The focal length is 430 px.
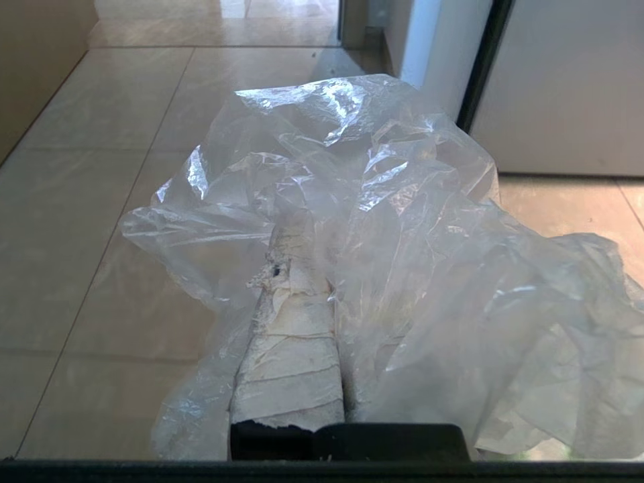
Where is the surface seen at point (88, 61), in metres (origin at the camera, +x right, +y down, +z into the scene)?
(-0.860, -0.663, 1.529)

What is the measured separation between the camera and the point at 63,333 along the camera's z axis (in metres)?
0.827

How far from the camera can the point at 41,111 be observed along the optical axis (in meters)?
1.312

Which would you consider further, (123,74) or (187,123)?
(123,74)

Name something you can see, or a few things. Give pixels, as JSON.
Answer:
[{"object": "trash bag", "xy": [391, 255]}]

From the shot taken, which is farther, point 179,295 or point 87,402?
point 179,295

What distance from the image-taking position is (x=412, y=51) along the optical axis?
1.119m

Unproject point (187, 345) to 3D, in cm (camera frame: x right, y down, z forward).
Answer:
(-26.1, 20.2, 82.1)

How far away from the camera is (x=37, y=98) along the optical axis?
128.6 cm

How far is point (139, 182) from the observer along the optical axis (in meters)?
1.115

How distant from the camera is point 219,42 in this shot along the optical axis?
1628mm

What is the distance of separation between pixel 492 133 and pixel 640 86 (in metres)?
0.298

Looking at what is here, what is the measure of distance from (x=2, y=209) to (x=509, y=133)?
1.265m

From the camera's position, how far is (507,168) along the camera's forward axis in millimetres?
1137

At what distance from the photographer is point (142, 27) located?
5.614 feet

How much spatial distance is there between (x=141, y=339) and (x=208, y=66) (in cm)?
106.8

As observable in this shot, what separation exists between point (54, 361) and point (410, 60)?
42.04 inches

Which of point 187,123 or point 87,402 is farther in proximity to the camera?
point 187,123
